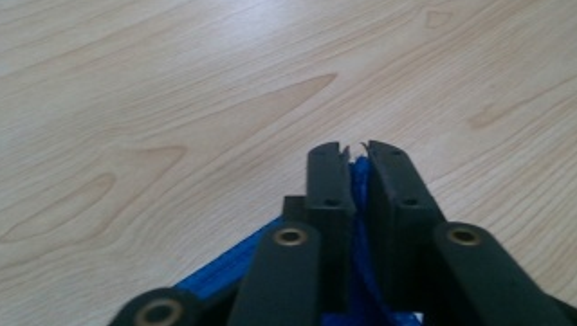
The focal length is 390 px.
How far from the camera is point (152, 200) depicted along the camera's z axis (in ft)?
0.44

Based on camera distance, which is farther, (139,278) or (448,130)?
(448,130)

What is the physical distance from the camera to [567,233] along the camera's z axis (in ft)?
0.47

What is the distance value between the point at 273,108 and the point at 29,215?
90 mm

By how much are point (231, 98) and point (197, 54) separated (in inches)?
1.09

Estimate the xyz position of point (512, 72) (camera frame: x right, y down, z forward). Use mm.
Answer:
(111, -45, 185)

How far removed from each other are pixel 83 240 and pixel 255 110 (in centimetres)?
7.4

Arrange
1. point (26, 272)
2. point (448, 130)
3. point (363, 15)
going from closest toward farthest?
1. point (26, 272)
2. point (448, 130)
3. point (363, 15)

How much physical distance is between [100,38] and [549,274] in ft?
0.65

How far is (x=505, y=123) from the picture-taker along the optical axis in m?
0.17

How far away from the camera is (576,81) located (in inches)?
7.32

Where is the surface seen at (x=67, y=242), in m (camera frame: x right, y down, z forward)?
(-0.068, 0.024, 0.125)

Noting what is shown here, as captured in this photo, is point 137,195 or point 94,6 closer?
point 137,195

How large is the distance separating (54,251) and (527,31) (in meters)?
0.24

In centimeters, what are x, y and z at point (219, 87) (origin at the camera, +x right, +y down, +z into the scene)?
(-2.8, -3.1, 16.2)

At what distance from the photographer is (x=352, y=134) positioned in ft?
0.51

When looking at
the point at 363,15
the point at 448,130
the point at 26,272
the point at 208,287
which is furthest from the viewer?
the point at 363,15

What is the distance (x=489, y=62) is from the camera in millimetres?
186

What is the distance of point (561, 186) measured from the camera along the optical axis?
153 millimetres

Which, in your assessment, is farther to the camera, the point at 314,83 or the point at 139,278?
the point at 314,83

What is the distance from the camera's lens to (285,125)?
0.509 ft

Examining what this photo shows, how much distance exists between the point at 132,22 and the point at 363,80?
105 mm

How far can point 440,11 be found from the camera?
0.664 feet
